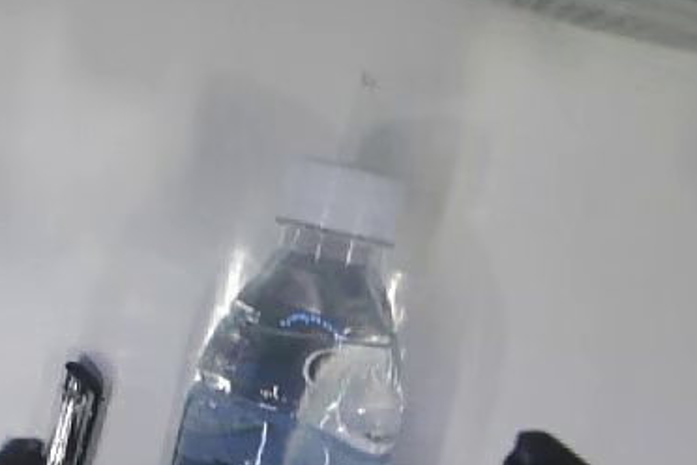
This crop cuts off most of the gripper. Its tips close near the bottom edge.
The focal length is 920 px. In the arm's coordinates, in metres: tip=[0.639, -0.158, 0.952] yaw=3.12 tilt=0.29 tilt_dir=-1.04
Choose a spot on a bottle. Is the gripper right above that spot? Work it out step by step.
Bottle: pixel (295, 405)
Spot straight below the gripper: (330, 289)
Error right in the picture ≈ -0.007 m
Error up in the picture ≈ -0.027 m
Picture right, in the arm's axes = (cos(yaw), sin(yaw)) = (cos(3.12), sin(3.12)) = (-1.000, 0.022)
Picture up, in the arm's axes = (-sin(yaw), cos(yaw)) = (-0.022, -1.000)
Move = error right × picture right + error up × picture up = -0.007 × (-1.000, 0.022) + (-0.027) × (-0.022, -1.000) = (0.008, 0.027) m
Goal = tip + move = (0.639, -0.158) + (0.008, 0.027) = (0.647, -0.131) m
Length of the move = √(0.008² + 0.027²) = 0.028 m
Lined up (within 0.02 m)? 0.028 ≥ 0.02, so no
